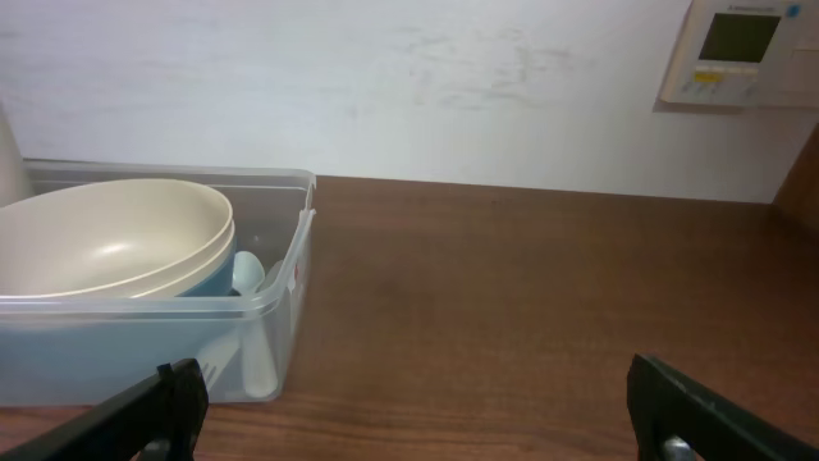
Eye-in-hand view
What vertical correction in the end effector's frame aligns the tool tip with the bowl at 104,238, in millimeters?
down 87 mm
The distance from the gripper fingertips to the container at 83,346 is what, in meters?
0.229 m
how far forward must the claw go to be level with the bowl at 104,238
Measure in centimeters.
25.2 cm
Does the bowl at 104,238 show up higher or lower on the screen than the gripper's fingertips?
higher
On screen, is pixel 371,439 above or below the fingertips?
below
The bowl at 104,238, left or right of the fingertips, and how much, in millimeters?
left 267 mm
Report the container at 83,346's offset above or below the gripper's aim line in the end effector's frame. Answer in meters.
down 0.085 m
